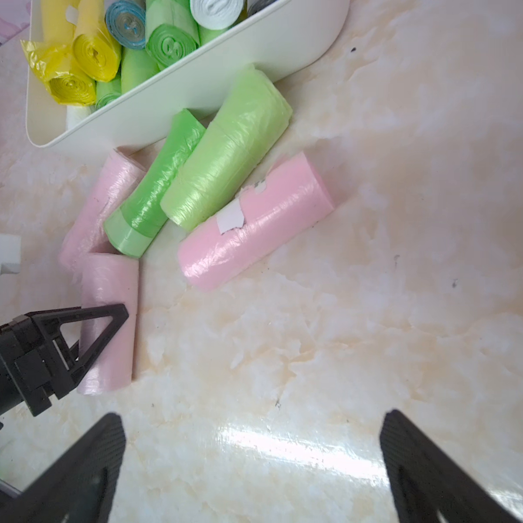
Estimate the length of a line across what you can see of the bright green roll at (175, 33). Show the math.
Physical span ~ 4.3 cm
Opposite edges: (146, 33), (198, 33)
Span in pixels = 198 - 146 = 52 px
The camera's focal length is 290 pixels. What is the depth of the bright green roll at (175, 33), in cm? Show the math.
Depth = focal length * physical span / span in pixels = 290 * 4.3 / 52 = 24.0 cm
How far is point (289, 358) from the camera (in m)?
0.247
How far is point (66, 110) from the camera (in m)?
0.371
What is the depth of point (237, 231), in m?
0.230
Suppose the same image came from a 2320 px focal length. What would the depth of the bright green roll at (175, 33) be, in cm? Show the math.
Depth = focal length * physical span / span in pixels = 2320 * 4.3 / 52 = 191.8 cm
